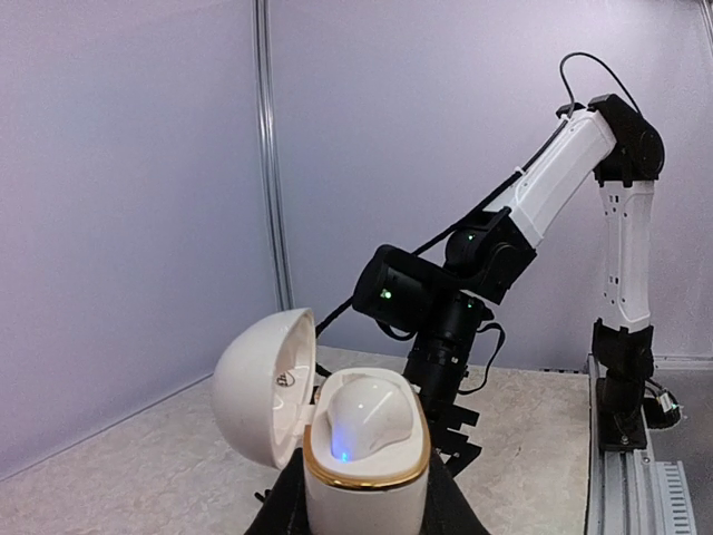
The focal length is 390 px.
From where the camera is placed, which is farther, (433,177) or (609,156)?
(433,177)

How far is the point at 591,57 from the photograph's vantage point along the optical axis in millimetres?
552

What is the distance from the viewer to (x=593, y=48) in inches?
21.84

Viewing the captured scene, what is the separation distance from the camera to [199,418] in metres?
0.599

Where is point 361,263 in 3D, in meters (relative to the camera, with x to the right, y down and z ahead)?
(0.009, -0.011, 0.899)

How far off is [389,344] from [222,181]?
532 mm

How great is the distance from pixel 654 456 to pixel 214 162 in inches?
37.49

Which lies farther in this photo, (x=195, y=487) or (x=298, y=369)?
(x=195, y=487)

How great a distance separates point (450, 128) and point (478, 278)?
0.476 m

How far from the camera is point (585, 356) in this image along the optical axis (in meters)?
0.687

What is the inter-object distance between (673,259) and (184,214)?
960 mm

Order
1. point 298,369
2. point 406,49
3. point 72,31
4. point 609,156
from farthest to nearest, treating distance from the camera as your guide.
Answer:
point 406,49 → point 72,31 → point 609,156 → point 298,369

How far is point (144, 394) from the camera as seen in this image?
2.166 feet

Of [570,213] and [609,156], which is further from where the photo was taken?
[570,213]

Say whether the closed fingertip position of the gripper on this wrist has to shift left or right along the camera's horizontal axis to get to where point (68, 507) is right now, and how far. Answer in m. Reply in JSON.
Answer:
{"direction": "left", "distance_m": 0.379}

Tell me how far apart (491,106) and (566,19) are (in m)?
0.238

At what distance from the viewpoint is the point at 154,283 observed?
68.8cm

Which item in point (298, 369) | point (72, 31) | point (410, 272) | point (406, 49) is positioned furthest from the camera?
point (406, 49)

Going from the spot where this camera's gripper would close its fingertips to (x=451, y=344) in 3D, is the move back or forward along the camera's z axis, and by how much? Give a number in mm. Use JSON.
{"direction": "forward", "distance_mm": 254}

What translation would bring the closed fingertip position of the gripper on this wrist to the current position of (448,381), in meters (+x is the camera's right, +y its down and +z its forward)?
(0.081, 0.052, 0.247)

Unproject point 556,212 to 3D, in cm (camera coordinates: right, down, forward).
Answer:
(20.1, -5.7, 36.2)

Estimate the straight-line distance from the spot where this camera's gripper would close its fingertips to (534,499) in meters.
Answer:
0.390

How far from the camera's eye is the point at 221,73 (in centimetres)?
79.9

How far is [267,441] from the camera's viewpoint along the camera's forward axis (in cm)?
7.1

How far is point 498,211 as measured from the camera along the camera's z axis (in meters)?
0.363

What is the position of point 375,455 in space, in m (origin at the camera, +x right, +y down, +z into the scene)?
(0.003, 0.028, 0.056)

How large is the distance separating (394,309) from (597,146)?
11.24 inches
